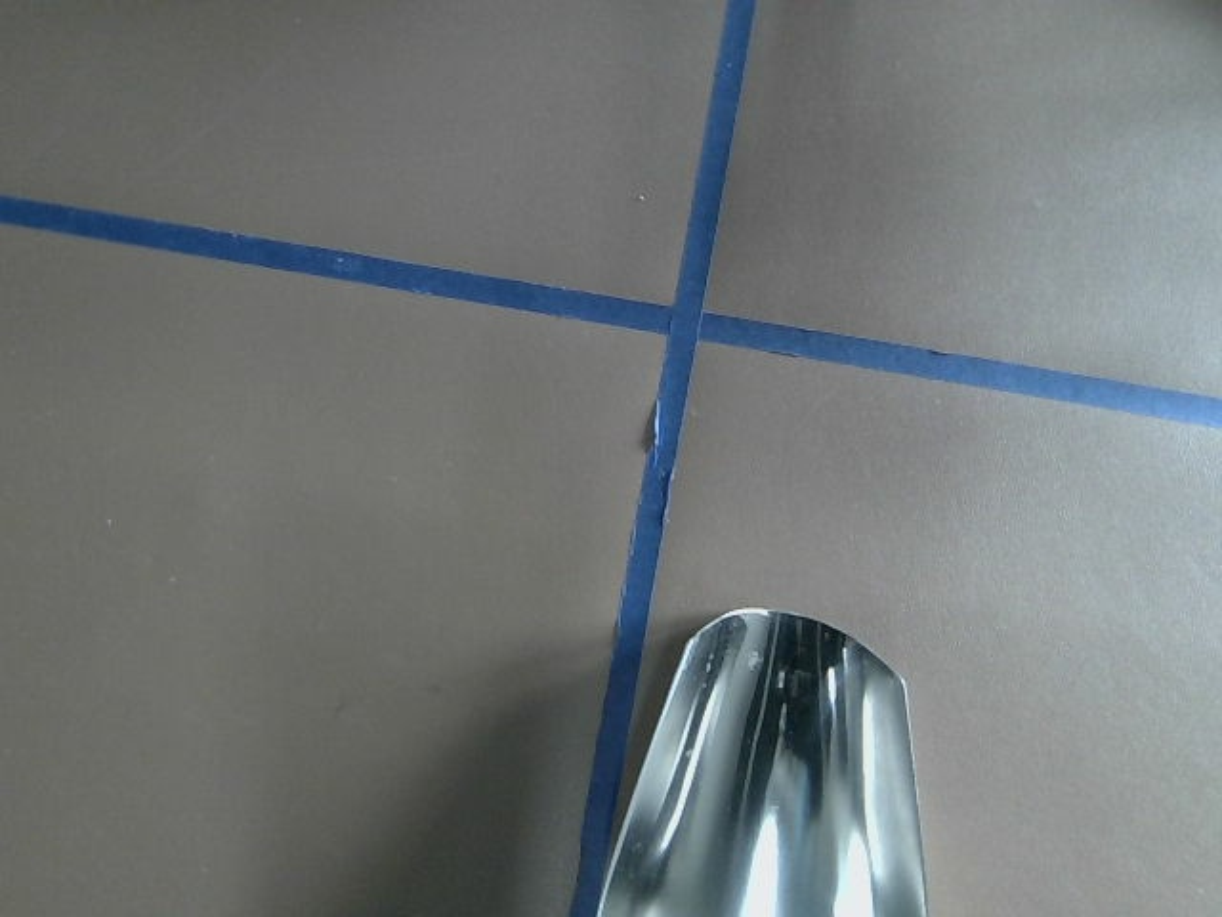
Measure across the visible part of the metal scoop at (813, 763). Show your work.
Real size ≈ 8.7 cm
Edge pixels: (644, 763), (911, 763)
Apparent size = 911 - 644 = 267 px
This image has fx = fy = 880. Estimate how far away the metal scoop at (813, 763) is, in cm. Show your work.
Distance from the camera = focal length × real size / apparent size = 880 × 8.7 / 267 = 28.7 cm
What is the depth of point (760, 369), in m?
0.311
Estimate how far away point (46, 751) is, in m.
0.302
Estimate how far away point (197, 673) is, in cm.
30.4
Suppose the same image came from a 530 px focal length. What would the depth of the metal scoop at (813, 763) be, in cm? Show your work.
Distance from the camera = focal length × real size / apparent size = 530 × 8.7 / 267 = 17.3 cm
